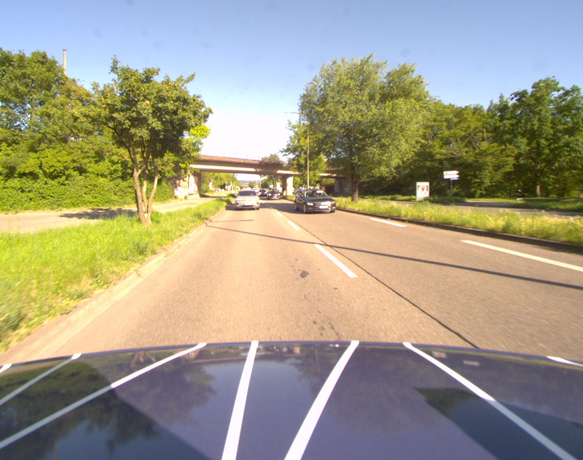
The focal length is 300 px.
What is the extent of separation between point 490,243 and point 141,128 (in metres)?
10.4

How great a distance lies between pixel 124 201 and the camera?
20922 millimetres

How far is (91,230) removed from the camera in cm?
900

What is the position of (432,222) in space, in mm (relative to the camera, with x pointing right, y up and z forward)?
(5070, 362, 11698)

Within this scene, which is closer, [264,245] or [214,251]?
[214,251]

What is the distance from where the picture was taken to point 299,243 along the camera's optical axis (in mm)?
9348

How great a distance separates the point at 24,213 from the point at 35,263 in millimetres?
14196

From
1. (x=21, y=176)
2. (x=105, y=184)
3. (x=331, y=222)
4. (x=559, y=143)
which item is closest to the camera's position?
(x=331, y=222)

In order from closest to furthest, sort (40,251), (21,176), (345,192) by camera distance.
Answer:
(40,251) → (21,176) → (345,192)

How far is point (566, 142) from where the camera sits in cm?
3637

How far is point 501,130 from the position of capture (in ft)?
131

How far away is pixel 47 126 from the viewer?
1572 centimetres

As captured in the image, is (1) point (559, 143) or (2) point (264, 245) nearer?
(2) point (264, 245)

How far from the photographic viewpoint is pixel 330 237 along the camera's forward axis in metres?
10.3

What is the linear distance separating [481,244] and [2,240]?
12396 millimetres

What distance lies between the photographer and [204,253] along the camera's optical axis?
26.0 feet

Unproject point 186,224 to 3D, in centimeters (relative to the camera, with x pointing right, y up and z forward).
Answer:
(-434, 21, 1167)

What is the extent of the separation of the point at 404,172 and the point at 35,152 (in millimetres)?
54291

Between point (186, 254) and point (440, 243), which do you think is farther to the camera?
point (440, 243)

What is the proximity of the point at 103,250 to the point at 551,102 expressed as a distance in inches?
1915

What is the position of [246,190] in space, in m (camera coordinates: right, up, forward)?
(-3.84, 3.30, 23.93)

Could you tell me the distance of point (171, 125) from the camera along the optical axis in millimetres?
9405

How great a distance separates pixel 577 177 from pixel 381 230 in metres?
54.2
